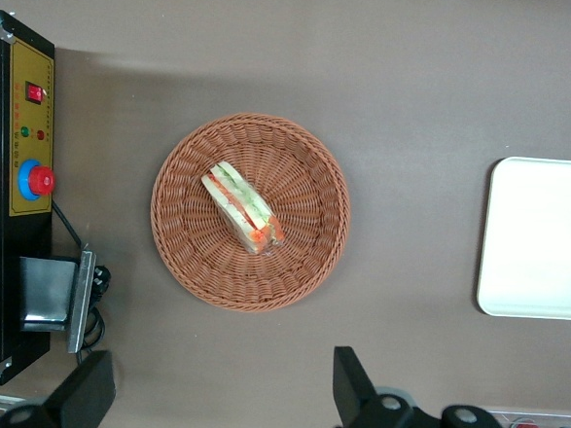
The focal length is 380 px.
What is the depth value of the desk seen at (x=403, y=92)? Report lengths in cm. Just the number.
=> 60.6
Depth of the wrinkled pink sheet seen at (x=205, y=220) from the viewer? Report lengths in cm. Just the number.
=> Not in view.
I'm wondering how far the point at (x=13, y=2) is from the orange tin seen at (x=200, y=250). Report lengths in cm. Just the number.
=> Not visible.
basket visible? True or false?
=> True.
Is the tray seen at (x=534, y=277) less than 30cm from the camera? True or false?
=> False.
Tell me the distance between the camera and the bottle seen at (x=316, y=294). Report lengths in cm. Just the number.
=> Not visible.
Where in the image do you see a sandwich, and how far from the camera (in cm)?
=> (x=244, y=209), 49.9cm
